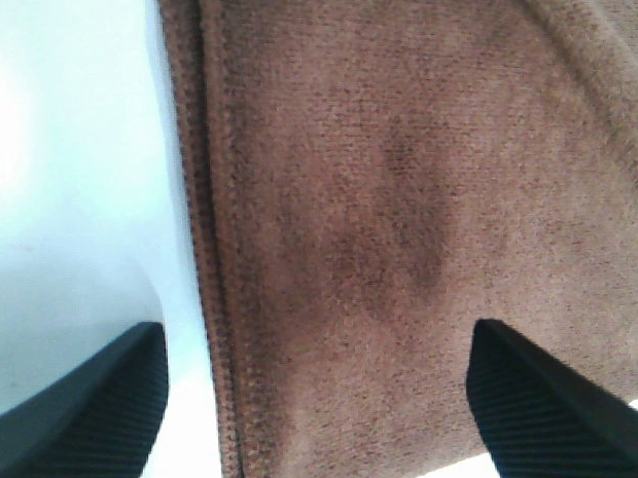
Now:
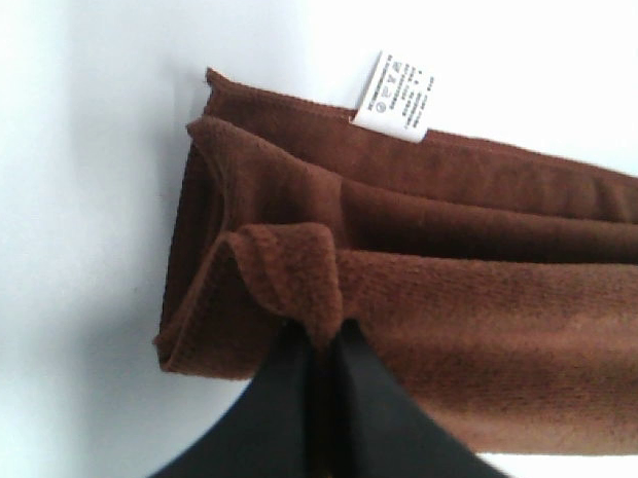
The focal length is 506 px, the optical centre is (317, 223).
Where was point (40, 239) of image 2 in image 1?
out of view
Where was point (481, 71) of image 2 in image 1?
out of view
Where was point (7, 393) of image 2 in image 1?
out of view
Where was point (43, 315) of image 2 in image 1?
out of view
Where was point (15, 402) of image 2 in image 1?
out of view
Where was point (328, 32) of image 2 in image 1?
out of view
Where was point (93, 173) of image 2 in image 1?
out of view
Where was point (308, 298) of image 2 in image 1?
moved
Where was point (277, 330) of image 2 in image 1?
moved
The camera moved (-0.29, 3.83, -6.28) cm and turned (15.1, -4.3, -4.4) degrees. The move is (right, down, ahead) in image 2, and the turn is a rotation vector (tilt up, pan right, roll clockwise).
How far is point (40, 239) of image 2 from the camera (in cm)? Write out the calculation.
Match in image 1: out of view, so can't triangulate
Depth ≈ 15.9 cm
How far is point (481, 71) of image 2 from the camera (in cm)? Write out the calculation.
Match in image 1: out of view, so can't triangulate
Depth ≈ 20.6 cm
